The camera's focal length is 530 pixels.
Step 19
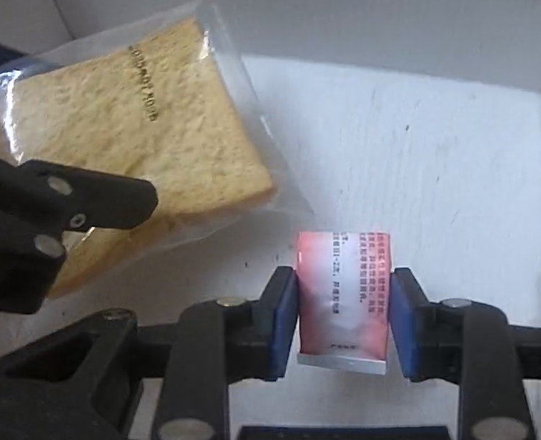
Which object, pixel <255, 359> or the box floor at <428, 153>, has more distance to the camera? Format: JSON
{"result": "box floor at <428, 153>"}
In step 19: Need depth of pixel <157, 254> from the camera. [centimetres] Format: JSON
{"result_cm": 22.4}
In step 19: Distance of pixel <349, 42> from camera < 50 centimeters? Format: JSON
{"result": true}
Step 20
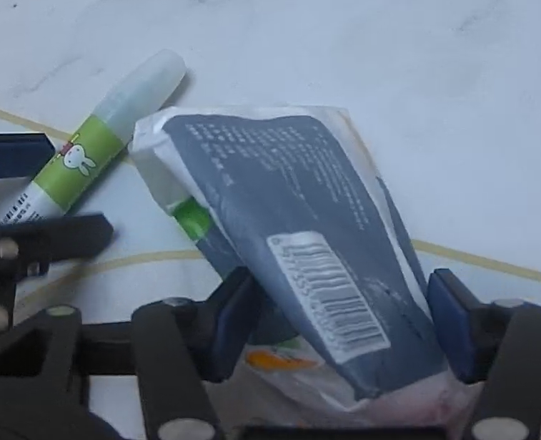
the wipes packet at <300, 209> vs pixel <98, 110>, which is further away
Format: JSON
{"result": "pixel <98, 110>"}
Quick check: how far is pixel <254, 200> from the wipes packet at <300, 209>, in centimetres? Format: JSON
{"result_cm": 1.0}
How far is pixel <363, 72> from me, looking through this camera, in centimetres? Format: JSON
{"result_cm": 21.3}
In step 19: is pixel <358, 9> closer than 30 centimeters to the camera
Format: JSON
{"result": true}
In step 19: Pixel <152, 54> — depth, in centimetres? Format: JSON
{"result_cm": 19.0}
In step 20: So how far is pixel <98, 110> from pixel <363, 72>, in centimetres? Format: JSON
{"result_cm": 11.0}
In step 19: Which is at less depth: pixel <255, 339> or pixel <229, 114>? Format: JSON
{"result": "pixel <255, 339>"}
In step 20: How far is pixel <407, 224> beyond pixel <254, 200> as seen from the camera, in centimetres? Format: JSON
{"result_cm": 7.2}
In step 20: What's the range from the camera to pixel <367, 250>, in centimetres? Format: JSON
{"result_cm": 11.5}
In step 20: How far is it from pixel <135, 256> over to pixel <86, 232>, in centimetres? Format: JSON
{"result_cm": 2.1}
